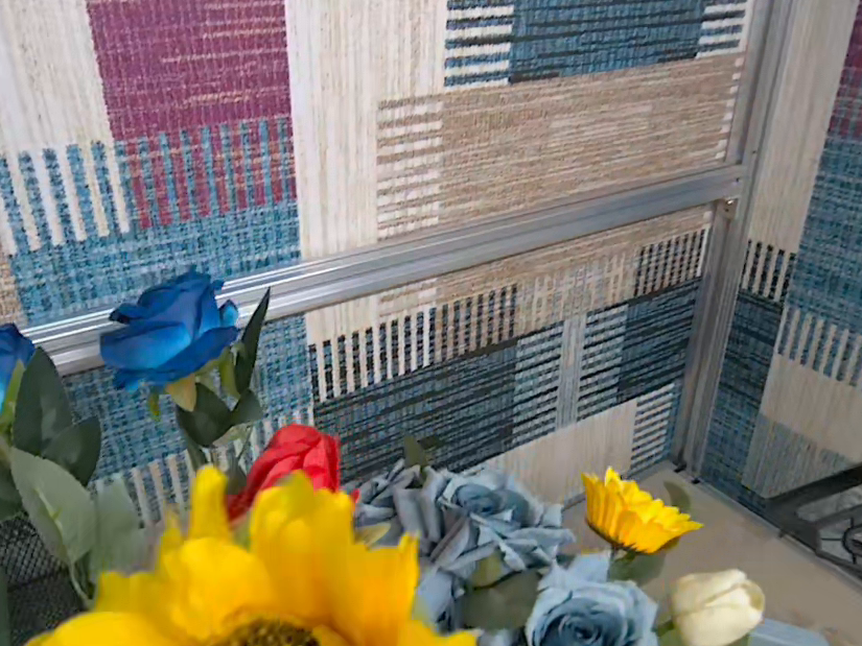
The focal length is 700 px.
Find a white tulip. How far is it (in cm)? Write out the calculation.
Location: (715, 600)
Endpoints: (673, 617), (764, 599)
Size in pixels = sqrt((764 - 673)^2 + (617 - 599)^2) = 93 px
Physical size ≈ 4.7 cm
Depth = focal length * physical size / size in pixels = 700 * 4.7 / 93 = 35.4 cm
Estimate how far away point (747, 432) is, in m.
0.958
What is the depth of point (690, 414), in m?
1.003
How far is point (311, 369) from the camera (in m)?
0.645
